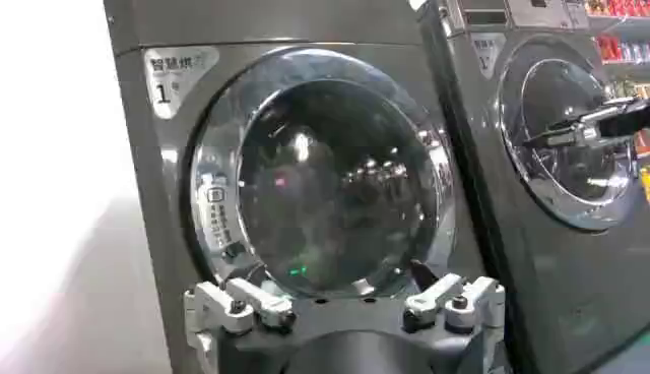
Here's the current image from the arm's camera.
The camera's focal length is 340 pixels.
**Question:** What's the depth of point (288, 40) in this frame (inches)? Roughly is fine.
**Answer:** 26

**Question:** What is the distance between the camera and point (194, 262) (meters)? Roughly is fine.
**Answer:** 0.54

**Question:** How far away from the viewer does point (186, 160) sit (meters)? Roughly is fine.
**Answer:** 0.56

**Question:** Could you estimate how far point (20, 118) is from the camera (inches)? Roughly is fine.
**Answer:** 46

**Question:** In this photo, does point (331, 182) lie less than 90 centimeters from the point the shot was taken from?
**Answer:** Yes

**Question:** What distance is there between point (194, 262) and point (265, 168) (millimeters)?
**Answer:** 215

